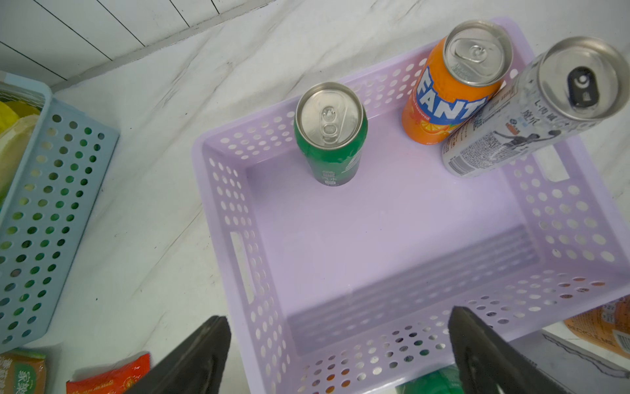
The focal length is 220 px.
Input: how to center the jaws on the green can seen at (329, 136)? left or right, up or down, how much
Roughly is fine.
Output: 0.00 m to the right and 0.05 m up should do it.
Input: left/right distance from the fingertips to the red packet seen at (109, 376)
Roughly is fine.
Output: About 0.25 m to the left.
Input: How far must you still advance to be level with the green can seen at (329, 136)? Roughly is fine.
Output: About 0.11 m along the axis.
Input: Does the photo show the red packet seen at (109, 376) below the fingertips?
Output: Yes.
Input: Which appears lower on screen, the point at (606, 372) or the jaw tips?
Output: In the image, the point at (606, 372) appears lower than the jaw tips.
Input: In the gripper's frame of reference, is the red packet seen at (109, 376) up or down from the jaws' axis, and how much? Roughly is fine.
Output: Offset is 0.20 m down.
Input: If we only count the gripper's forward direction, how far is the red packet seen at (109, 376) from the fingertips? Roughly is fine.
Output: Around 0.08 m forward.
